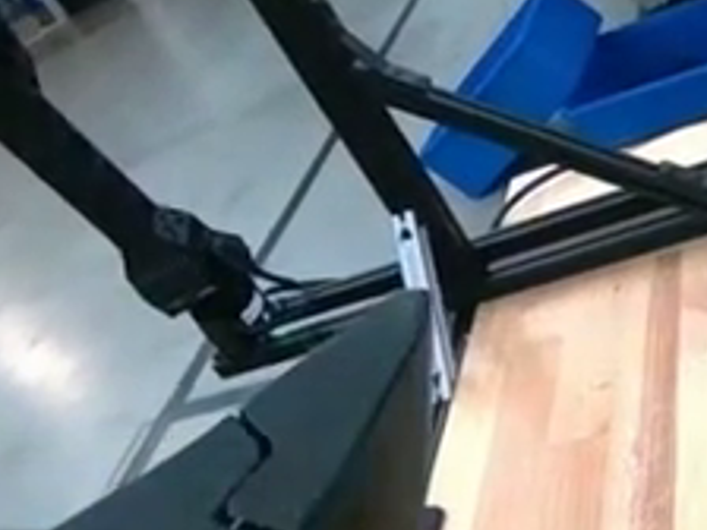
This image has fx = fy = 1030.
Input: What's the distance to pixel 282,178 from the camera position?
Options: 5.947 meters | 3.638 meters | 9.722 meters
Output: 3.638 meters
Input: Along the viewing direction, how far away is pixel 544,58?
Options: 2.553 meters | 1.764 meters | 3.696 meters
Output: 2.553 meters
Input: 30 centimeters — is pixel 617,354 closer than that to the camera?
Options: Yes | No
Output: No
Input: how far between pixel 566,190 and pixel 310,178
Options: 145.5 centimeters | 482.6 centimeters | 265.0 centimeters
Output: 265.0 centimeters
